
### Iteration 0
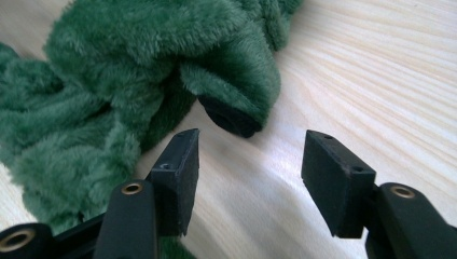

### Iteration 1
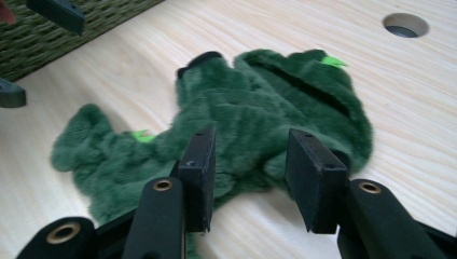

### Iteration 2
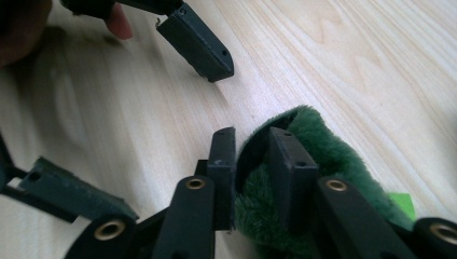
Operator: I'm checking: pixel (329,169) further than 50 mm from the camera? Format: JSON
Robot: {"result": true}
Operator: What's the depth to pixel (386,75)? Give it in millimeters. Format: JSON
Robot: {"result_mm": 140}
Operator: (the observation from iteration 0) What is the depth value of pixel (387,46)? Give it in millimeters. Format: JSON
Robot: {"result_mm": 170}
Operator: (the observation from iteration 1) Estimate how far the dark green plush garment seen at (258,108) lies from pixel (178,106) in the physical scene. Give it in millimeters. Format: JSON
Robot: {"result_mm": 99}
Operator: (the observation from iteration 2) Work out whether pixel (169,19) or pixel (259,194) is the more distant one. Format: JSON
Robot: {"result": "pixel (169,19)"}
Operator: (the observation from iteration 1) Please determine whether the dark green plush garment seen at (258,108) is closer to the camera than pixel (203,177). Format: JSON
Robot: {"result": false}
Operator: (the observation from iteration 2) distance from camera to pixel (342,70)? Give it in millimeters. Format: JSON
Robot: {"result_mm": 142}
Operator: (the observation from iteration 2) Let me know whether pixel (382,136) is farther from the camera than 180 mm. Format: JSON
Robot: {"result": false}
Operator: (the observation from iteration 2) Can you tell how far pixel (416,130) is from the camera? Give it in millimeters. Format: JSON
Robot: {"result_mm": 126}
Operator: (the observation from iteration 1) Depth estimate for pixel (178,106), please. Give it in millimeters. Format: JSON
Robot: {"result_mm": 242}
